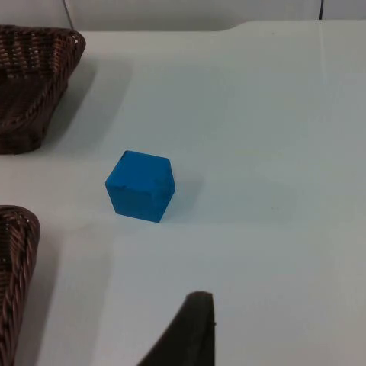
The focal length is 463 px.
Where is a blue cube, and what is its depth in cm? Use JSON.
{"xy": [141, 186], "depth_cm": 44.9}
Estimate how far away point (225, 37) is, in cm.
70.1
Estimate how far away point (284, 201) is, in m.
0.492
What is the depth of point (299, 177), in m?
0.513
